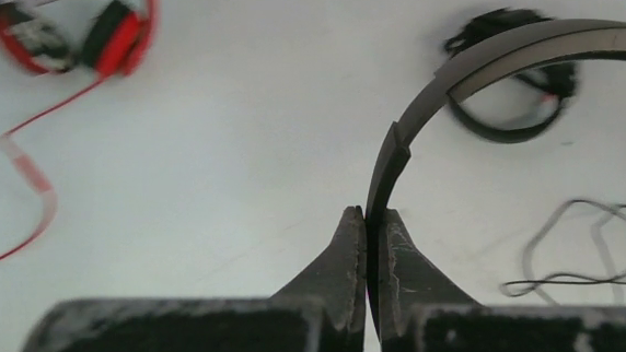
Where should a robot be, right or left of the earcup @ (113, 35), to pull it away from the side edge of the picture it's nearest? Right
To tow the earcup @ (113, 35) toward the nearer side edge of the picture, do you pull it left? Yes
